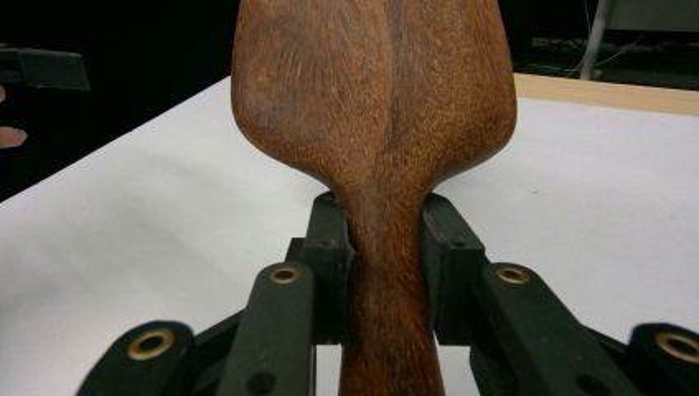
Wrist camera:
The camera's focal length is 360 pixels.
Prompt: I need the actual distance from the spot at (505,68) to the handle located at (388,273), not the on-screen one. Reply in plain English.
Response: Best guess: 61 millimeters.

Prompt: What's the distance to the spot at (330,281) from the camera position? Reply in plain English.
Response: Estimated at 73 millimeters.

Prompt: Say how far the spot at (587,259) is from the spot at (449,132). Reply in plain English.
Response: That's roughly 194 millimeters.

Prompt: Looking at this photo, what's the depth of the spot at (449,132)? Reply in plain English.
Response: Roughly 90 millimeters.

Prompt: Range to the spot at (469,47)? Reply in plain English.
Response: 89 millimeters or so.

